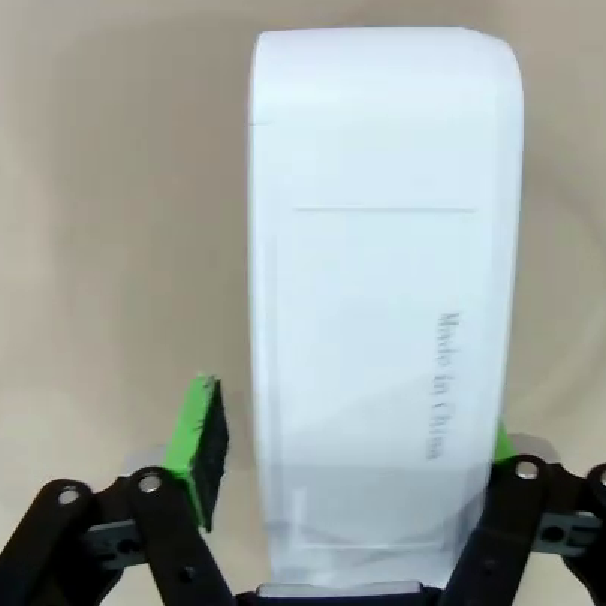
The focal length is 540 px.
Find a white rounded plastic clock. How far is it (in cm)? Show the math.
Pixel: (383, 261)
Edges: (250, 306), (512, 306)
Apparent size = 512 - 250 = 262 px
Physical size ≈ 4.8 cm
Distance = focal length × physical size / apparent size = 540 × 4.8 / 262 = 9.9 cm
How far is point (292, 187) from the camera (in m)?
0.09
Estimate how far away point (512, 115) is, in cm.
8.9
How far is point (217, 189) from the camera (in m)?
0.16
